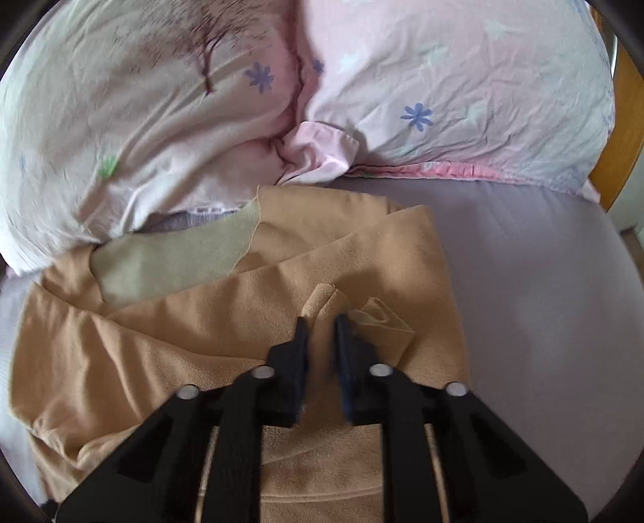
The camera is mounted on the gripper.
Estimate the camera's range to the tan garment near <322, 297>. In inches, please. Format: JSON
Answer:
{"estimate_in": 5.0}
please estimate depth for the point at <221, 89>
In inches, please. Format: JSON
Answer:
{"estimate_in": 5.1}
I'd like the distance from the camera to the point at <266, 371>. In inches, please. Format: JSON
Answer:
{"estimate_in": 3.1}
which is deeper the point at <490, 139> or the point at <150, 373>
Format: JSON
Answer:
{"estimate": "point at <490, 139>"}
